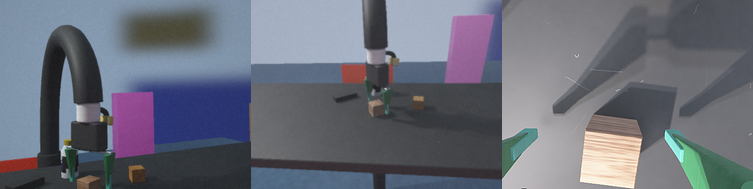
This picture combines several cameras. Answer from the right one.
Q: What depth does the camera see pixel (676, 87) at?
A: 15.7 centimetres
Q: More than 6.8 centimetres between the camera and pixel (546, 109)? Reply YES or NO.
A: YES
Q: Which one is farther, camera-wise: pixel (531, 52) or the cube at (611, 152)?
A: Pixel (531, 52)
Q: Say how far the cube at (611, 152) is from pixel (676, 87).
A: 7.9 centimetres
Q: From this vantage point, how far off is pixel (643, 157)?
A: 16.6 centimetres
Q: Please report the distance between the lens and pixel (526, 109).
A: 15.3 centimetres
Q: Work out how far pixel (729, 34) is from the camera's viewpoint.
A: 15.2 centimetres
Q: What is the true 3D distance from pixel (526, 109) to pixel (643, 157)?
A: 11.4 centimetres
